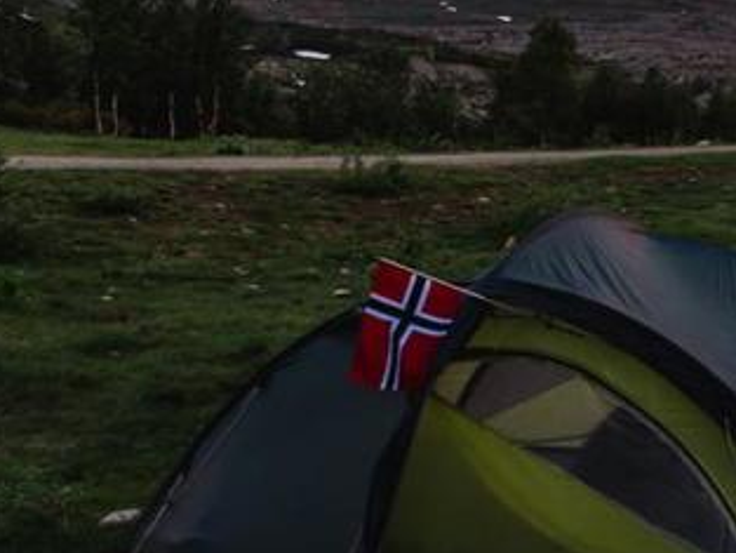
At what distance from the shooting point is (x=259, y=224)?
20.2m

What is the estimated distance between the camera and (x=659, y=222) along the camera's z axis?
20641mm

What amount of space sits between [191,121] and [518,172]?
37595mm

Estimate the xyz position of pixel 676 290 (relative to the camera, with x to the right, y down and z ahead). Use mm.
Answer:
(1926, 100, 7628)

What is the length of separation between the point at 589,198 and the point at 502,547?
1703cm

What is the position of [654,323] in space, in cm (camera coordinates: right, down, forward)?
(163, 28, 697)

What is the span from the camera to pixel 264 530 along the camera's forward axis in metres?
7.36

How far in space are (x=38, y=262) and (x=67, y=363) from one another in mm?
4849

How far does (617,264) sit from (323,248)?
11655 millimetres

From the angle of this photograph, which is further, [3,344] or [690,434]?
[3,344]

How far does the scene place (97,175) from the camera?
73.2ft

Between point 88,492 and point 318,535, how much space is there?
8.84ft

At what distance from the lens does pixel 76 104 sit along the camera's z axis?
62.6 m

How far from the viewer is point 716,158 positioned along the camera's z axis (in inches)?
1129

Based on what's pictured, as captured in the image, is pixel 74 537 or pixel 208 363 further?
pixel 208 363

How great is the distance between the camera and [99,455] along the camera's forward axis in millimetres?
10066

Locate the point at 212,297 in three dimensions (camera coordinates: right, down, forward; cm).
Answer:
(-182, 23, 1561)

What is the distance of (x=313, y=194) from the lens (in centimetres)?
2223

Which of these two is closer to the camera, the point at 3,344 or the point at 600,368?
the point at 600,368

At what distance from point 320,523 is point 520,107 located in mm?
52543

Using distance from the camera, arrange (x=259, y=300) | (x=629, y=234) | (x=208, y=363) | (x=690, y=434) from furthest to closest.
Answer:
1. (x=259, y=300)
2. (x=208, y=363)
3. (x=629, y=234)
4. (x=690, y=434)

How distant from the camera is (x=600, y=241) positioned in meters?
7.78

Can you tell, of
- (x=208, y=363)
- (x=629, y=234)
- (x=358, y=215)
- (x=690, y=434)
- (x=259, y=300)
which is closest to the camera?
(x=690, y=434)
